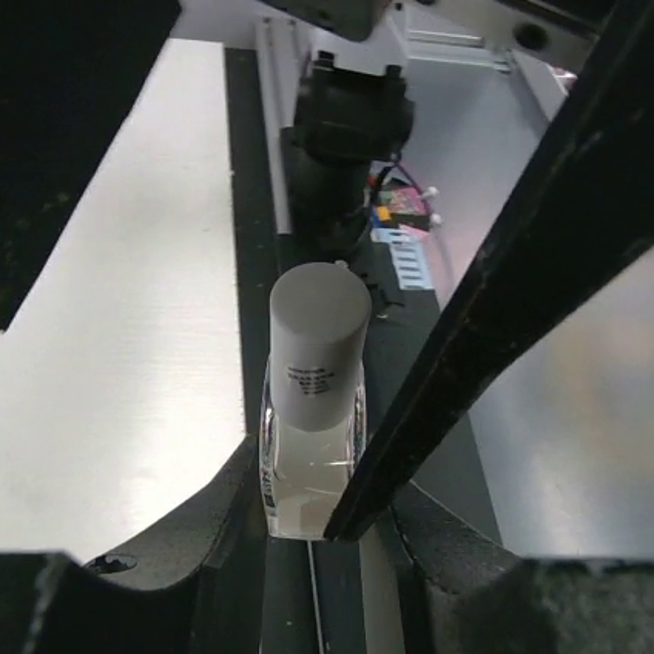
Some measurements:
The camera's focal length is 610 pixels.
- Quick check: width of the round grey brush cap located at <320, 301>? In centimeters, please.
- 1.5 centimeters
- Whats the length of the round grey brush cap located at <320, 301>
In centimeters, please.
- 3.0 centimeters
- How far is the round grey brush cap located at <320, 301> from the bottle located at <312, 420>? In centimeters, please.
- 2.3 centimeters
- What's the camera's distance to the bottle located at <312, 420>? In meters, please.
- 0.108 meters
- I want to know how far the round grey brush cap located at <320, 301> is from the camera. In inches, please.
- 3.8 inches
